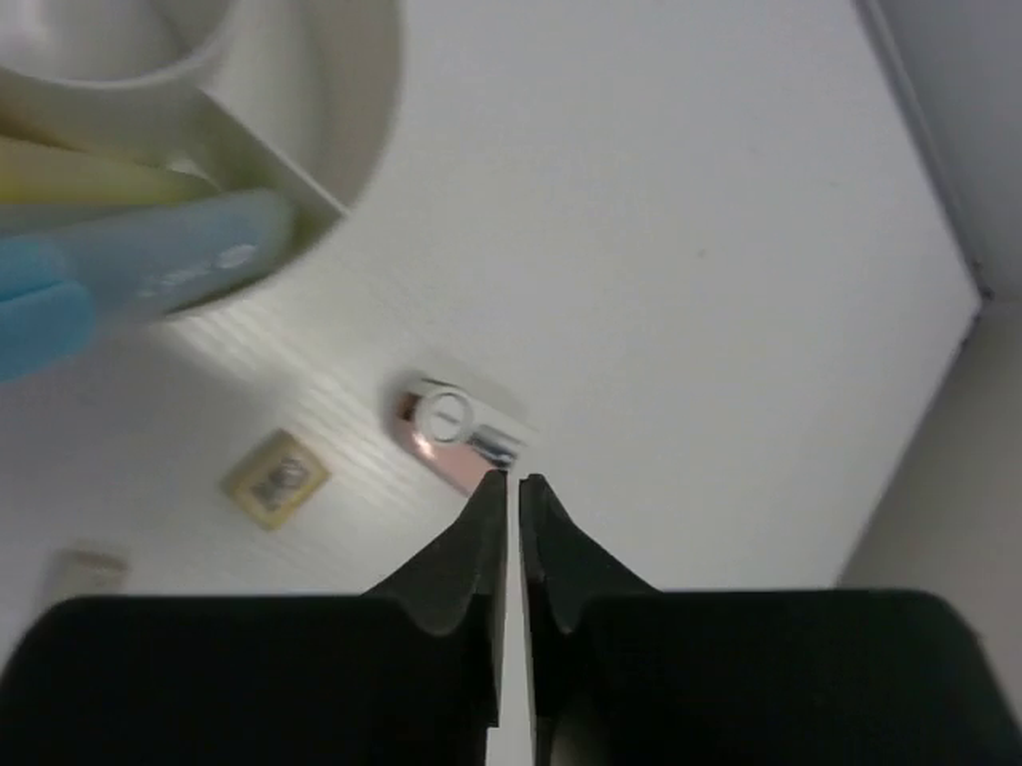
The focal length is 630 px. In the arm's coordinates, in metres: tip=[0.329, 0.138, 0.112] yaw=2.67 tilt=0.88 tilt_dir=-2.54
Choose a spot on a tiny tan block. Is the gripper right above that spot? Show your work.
Tiny tan block: pixel (278, 477)
Where the gripper would land: (355, 414)
Error right in the picture ≈ -0.033 m
Error up in the picture ≈ -0.020 m
Picture right, in the arm's axes = (cos(yaw), sin(yaw)) = (cos(2.67), sin(2.67)) = (-0.891, 0.454)
Picture up, in the arm's axes = (-sin(yaw), cos(yaw)) = (-0.454, -0.891)
Move = error right × picture right + error up × picture up = -0.033 × (-0.891, 0.454) + (-0.020) × (-0.454, -0.891) = (0.038, 0.003) m
New position = tip + move = (0.329, 0.138) + (0.038, 0.003) = (0.367, 0.141) m
Length of the move = √(0.038² + 0.003²) = 0.038 m
Lined up (within 0.02 m)? 0.038 ≥ 0.02, so no
